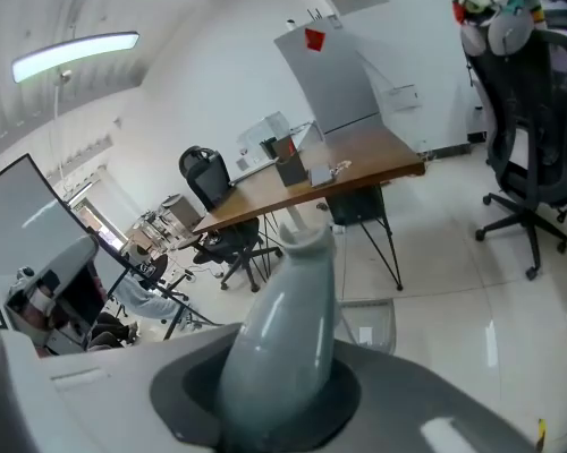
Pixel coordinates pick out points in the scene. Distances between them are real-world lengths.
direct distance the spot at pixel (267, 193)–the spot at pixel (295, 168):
176 mm.
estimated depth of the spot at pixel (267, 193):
722 mm.
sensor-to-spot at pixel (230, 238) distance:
1124 mm.
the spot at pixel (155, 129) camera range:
2105 mm.
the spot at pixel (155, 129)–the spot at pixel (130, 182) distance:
1774 mm.
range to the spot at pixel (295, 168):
606 mm.
